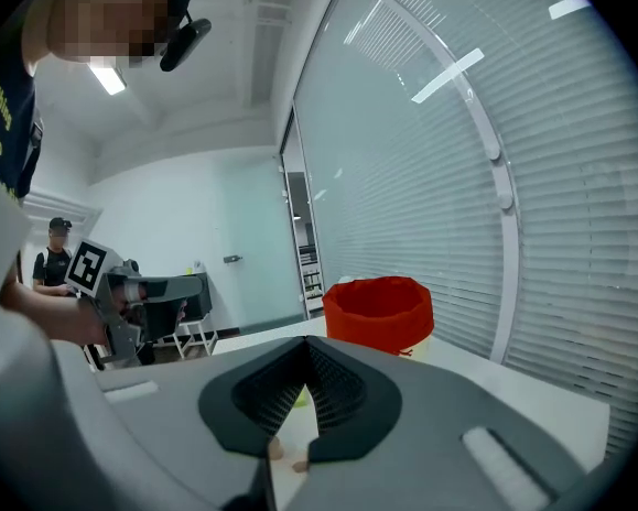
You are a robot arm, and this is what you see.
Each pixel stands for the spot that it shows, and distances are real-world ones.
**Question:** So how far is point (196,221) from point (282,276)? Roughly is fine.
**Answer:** 126 centimetres

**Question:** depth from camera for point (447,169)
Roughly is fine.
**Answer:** 32 centimetres

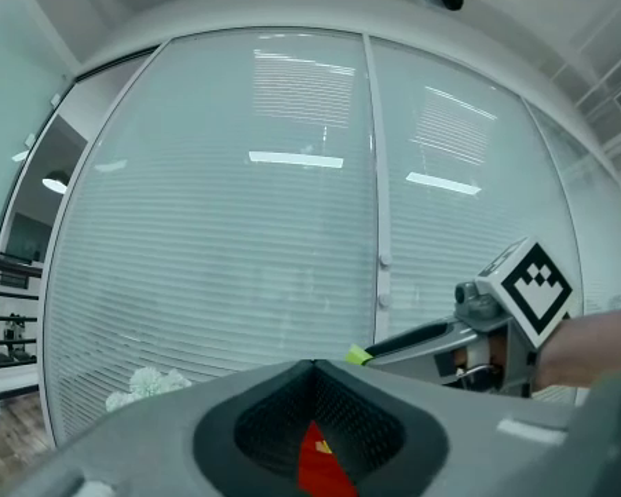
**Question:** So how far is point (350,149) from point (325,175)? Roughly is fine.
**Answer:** 13 centimetres

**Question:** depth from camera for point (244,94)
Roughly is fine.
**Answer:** 63 centimetres

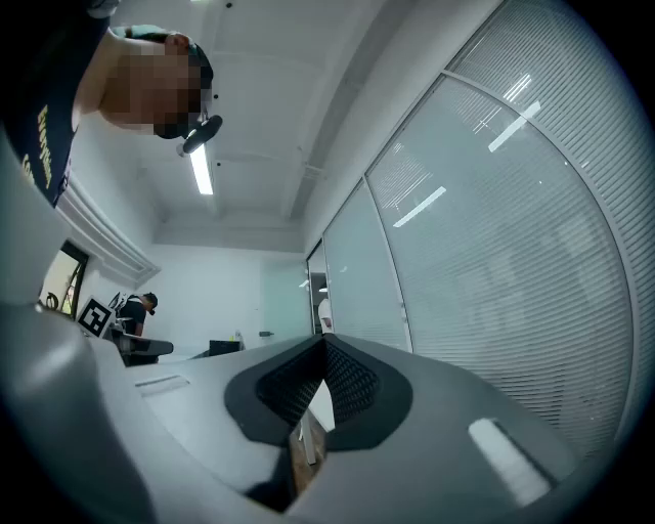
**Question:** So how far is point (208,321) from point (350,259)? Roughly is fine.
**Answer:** 234 centimetres

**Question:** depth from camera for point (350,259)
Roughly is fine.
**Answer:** 155 centimetres

